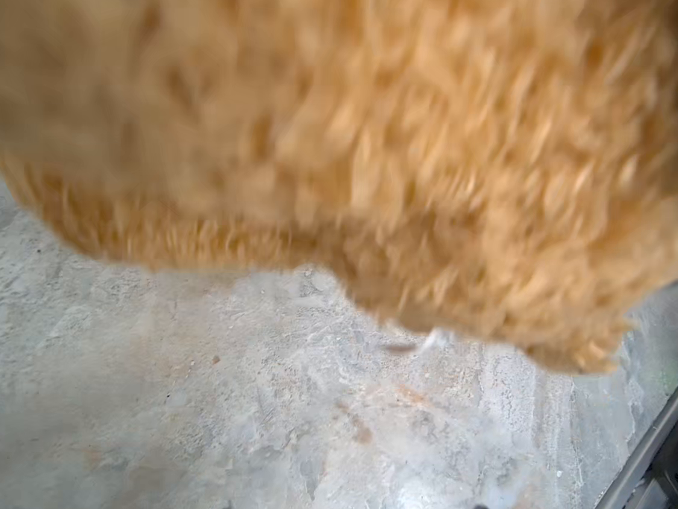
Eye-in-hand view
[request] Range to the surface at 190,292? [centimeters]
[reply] approx. 23.2 centimeters
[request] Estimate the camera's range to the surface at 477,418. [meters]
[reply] approx. 0.268 meters
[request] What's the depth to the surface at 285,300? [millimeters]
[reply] approx. 251 millimeters
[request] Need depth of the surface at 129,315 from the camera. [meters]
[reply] approx. 0.215 meters
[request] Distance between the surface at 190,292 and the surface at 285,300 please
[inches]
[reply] approx. 2.2 inches
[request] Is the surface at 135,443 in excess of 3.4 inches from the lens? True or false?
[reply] true
